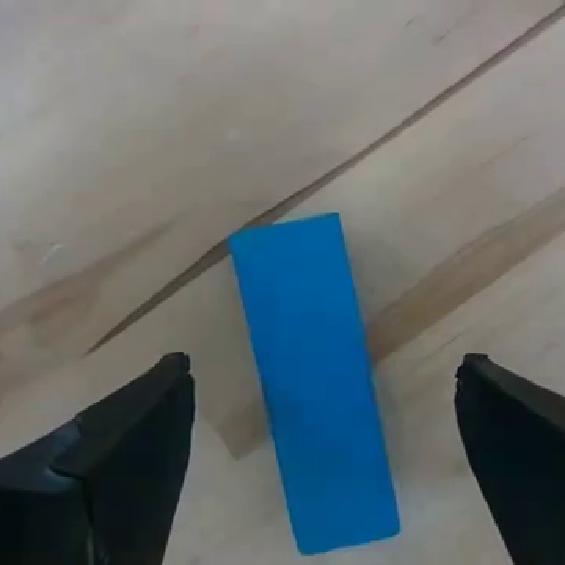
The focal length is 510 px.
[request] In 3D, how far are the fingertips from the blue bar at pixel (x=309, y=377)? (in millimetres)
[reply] 4mm
